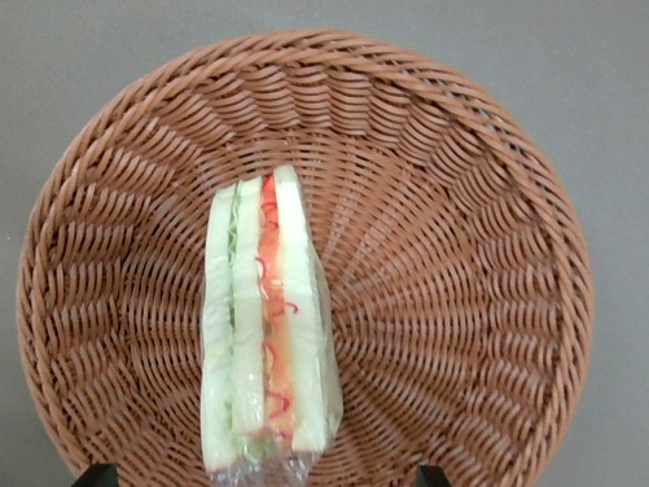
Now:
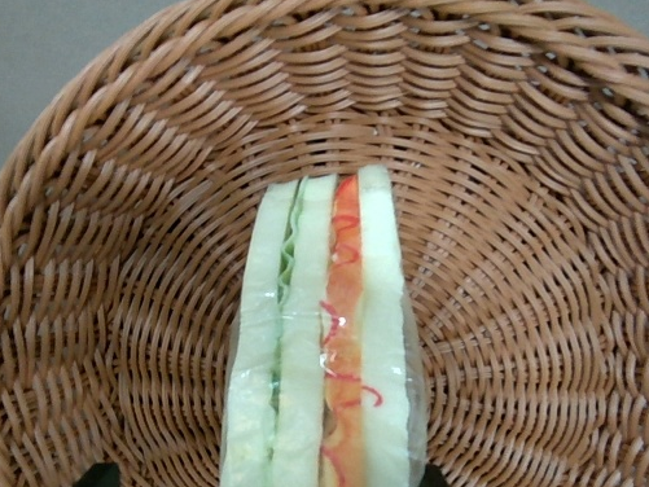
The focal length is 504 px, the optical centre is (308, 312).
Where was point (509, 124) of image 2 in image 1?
[373, 124]
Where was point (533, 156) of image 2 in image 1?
[396, 143]
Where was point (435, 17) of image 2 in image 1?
[302, 65]
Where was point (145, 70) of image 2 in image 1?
[121, 126]
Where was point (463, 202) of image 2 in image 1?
[354, 182]
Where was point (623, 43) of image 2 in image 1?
[422, 66]
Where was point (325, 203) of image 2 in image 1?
[255, 196]
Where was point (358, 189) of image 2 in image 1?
[274, 183]
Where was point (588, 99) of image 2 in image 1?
[411, 101]
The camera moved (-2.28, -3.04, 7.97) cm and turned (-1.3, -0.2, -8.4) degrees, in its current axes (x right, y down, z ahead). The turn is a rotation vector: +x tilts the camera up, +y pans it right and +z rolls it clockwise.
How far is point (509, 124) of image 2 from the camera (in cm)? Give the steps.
Match in image 1: (373, 124)
Lens distortion: small
With the camera's turn undone = (373, 124) rotated by (1.3, 0.2, 8.4) degrees = (403, 123)
Shift in x = 403 - 509 = -106 px
Pixels from centre = 403 - 308 = 95 px
Depth = (focal length · move right - pixels from centre · move ahead) / shift = (504 · (-2.28) - 95 · 7.97) / (-106) = (-1149.12 - 757.15) / (-106) = -1906.27 / (-106) = 18.0 cm
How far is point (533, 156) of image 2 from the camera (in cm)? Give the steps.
Match in image 1: (396, 143)
Lens distortion: small
With the camera's turn undone = (396, 143) rotated by (1.3, 0.2, 8.4) degrees = (423, 145)
Shift in x = 423 - 533 = -110 px
Pixels from centre = 423 - 308 = 115 px
Depth = (focal length · move right - pixels from centre · move ahead) / shift = (504 · (-2.28) - 115 · 7.97) / (-110) = (-1149.12 - 916.55) / (-110) = -2065.67 / (-110) = 18.8 cm
